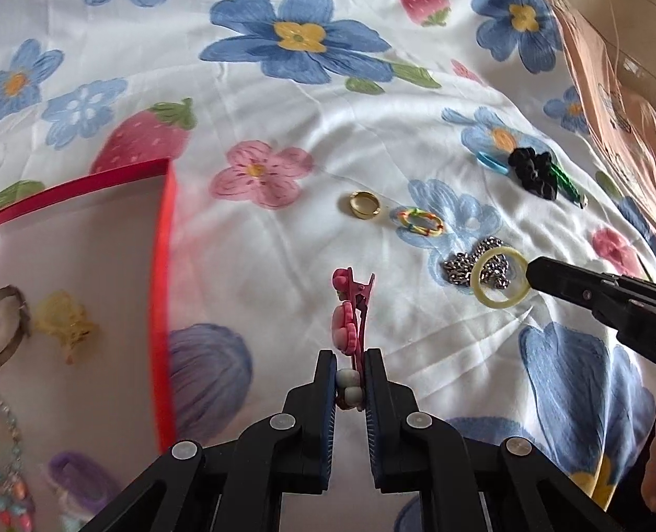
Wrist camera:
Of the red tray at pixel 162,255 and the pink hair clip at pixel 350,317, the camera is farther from the red tray.
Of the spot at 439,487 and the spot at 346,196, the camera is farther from the spot at 346,196.
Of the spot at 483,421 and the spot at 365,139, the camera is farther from the spot at 365,139.
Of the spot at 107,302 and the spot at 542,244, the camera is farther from the spot at 542,244.
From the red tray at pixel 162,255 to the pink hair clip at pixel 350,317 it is 115 mm.
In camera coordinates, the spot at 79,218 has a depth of 197 mm.
